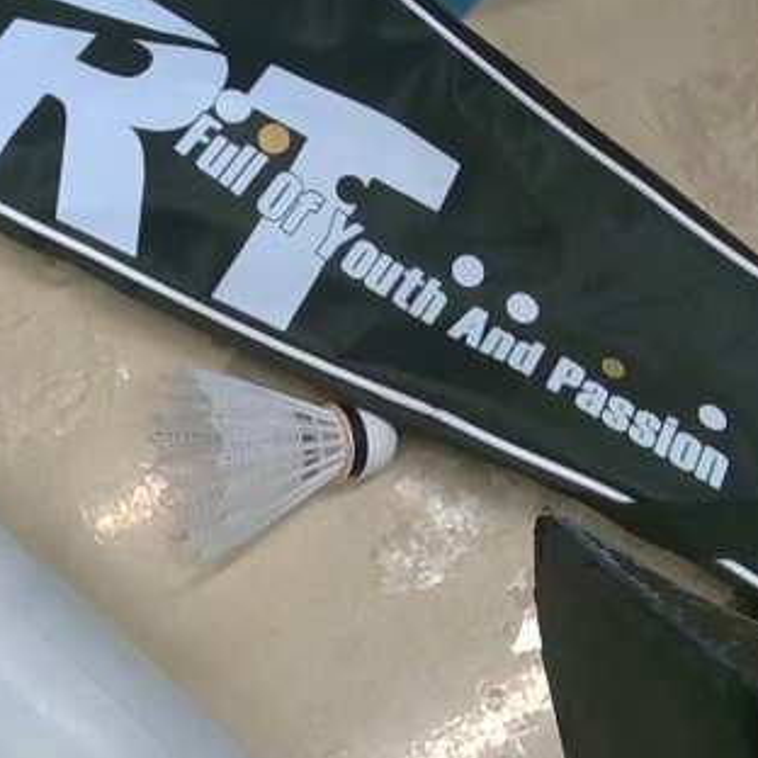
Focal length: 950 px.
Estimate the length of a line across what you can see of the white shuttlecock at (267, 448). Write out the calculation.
Physical size ≈ 4.8 cm
Opposite edges: (229, 376), (298, 505)
Apparent size = sqrt((298 - 229)^2 + (505 - 376)^2) = 146 px
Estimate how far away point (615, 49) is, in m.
0.41
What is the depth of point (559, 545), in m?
0.13
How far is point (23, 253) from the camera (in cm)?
34.1
